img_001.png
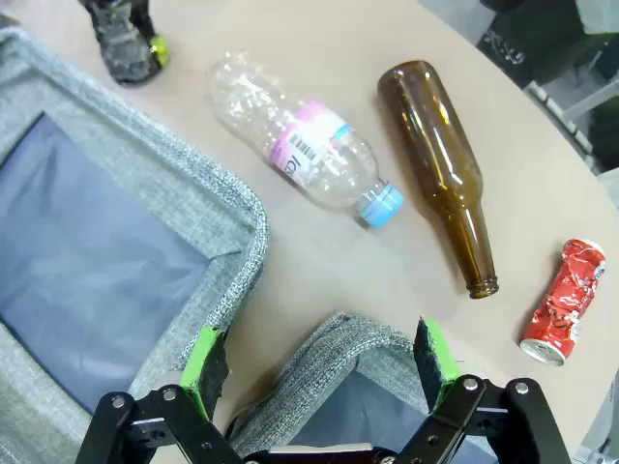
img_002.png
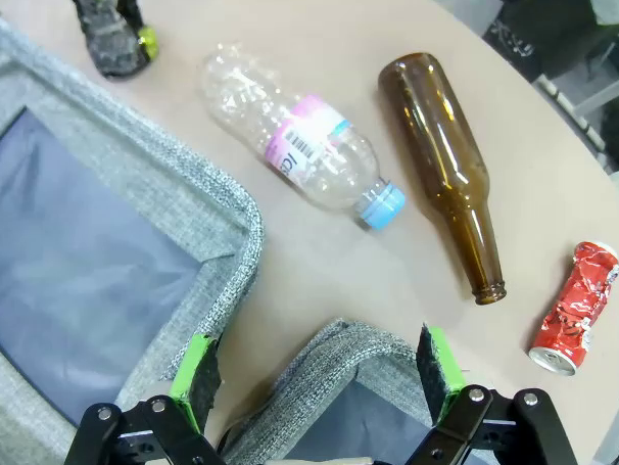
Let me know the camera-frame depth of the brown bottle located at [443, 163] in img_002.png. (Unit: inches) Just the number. 9.7
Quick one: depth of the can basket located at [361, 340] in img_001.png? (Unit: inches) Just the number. 6.8
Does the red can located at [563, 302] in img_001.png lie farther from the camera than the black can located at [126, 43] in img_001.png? yep
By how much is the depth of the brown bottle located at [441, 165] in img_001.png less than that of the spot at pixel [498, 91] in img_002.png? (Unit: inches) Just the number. 2.9
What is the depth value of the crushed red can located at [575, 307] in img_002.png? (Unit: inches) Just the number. 10.5
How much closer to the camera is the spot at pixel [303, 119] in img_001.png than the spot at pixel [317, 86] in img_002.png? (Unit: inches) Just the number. 2.5
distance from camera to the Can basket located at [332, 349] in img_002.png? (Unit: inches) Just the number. 7.4
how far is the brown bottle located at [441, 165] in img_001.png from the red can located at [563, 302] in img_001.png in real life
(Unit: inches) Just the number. 7.2
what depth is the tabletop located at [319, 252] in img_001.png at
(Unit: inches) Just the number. 10.5
